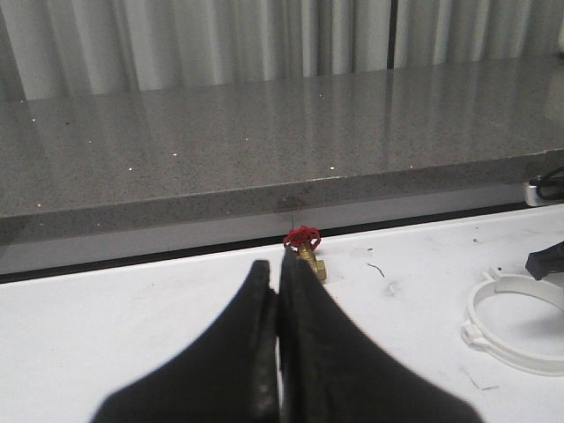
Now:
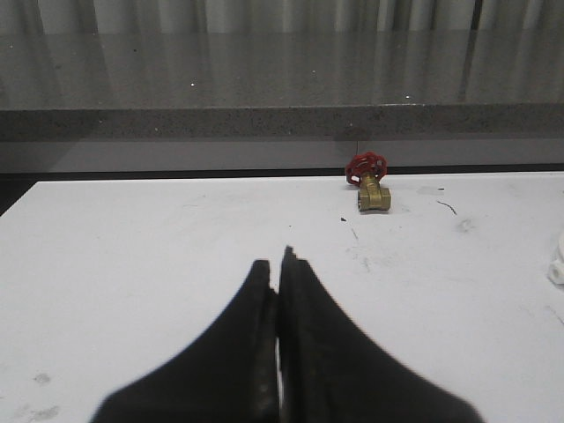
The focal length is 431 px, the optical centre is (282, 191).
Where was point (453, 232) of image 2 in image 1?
[382, 297]
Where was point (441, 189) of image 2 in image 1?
[370, 250]
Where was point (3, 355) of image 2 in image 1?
out of view
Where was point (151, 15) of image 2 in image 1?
[80, 78]
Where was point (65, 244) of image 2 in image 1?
[19, 362]
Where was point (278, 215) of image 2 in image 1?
[225, 298]
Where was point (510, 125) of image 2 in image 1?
[422, 186]
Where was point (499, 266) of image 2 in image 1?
[421, 330]
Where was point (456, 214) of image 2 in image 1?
[383, 277]
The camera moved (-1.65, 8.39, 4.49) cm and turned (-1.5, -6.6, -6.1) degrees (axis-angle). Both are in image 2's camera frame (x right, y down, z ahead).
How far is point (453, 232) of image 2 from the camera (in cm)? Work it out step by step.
Same point in image 1: (382, 297)
Lens distortion: small
Corrected for the turn = (382, 297) rotated by (1.5, 6.6, 6.1) degrees = (423, 301)
Shift in y = 301 - 232 = 69 px
Pixels from centre = 301 - 191 = 110 px
Depth = (focal length × move down - pixels from centre × move ahead) / shift = (431 × 8.39 - 110 × 4.49) / 69 = (3616.09 - 493.9) / 69 = 3122.19 / 69 = 45.2 cm
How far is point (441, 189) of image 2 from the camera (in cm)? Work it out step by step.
Same point in image 1: (370, 250)
Lens distortion: small
Corrected for the turn = (370, 250) rotated by (1.5, 6.6, 6.1) degrees = (416, 252)
Shift in y = 252 - 189 = 63 px
Pixels from centre = 252 - 191 = 61 px
Depth = (focal length × move down - pixels from centre × move ahead) / shift = (431 × 8.39 - 61 × 4.49) / 63 = (3616.09 - 273.89) / 63 = 3342.2 / 63 = 53.1 cm
